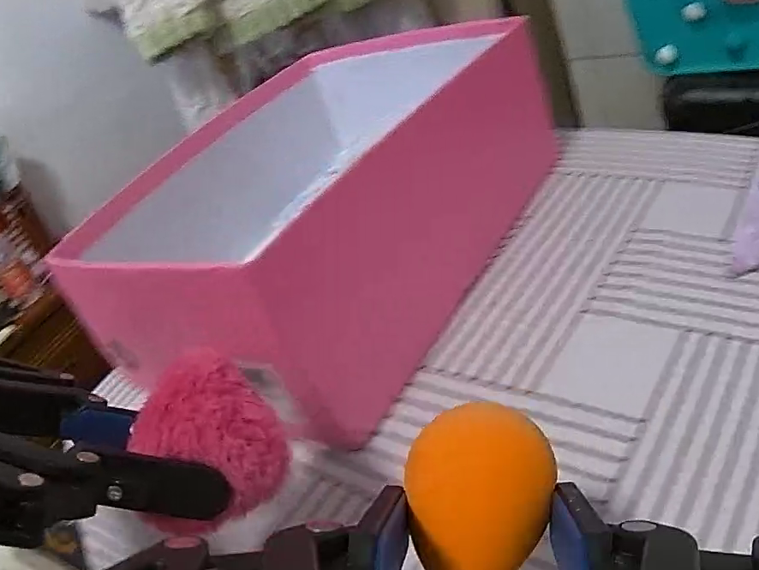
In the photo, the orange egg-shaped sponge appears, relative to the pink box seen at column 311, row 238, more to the right.
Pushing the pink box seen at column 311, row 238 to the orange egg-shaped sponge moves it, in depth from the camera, closer
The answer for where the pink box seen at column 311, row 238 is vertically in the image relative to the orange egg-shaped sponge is up.
